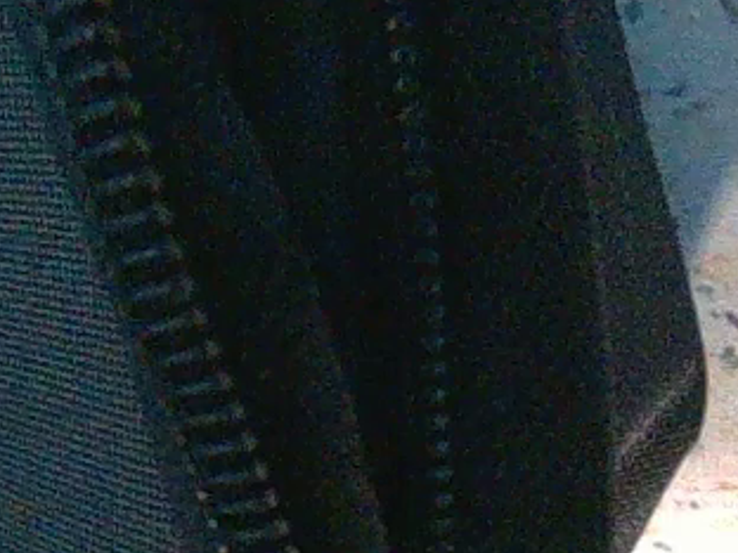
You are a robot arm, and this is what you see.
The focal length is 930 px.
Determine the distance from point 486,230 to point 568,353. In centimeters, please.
1.1 cm
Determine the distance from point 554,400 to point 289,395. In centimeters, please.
2.1 cm
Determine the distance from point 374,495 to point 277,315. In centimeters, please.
1.7 cm
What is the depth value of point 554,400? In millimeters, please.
66 mm
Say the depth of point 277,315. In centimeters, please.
5.7 cm
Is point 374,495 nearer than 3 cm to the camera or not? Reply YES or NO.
NO
